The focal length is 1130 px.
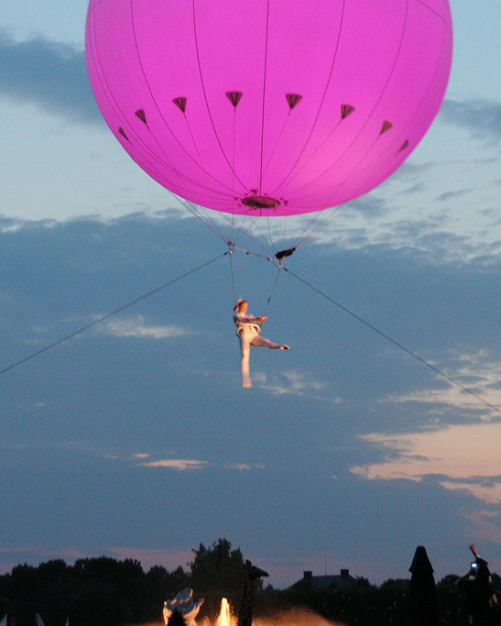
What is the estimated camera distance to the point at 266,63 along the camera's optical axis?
1623 cm

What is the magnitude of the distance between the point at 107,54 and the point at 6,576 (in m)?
57.0

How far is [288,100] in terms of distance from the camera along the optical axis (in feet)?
54.2

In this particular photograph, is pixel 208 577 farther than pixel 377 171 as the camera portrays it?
Yes

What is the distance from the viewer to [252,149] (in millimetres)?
17213

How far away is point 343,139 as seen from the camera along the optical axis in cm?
1718

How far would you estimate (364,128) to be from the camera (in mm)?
17204

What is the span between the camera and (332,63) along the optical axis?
53.5 feet

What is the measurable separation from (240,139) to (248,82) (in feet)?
3.37

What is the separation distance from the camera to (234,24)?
52.9ft

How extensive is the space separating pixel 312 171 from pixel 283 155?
688 millimetres

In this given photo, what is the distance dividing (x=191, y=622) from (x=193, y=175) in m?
7.87

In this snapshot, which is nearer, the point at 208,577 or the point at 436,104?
the point at 436,104

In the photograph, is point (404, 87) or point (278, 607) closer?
point (404, 87)

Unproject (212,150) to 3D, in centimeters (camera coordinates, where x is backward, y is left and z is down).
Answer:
(-1738, 58, -251)

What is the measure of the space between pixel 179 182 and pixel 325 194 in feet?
8.06

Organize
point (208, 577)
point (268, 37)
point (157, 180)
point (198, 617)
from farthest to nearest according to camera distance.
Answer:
point (208, 577), point (198, 617), point (157, 180), point (268, 37)

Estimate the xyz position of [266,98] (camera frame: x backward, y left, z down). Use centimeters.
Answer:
(-1649, -24, -315)

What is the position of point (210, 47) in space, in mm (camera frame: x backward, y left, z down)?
(-16216, 584, -3857)

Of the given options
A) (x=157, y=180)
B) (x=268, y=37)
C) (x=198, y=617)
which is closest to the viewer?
(x=268, y=37)

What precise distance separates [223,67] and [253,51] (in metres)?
0.49

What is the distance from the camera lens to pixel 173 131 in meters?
17.3

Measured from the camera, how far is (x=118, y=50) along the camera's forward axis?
56.6 feet
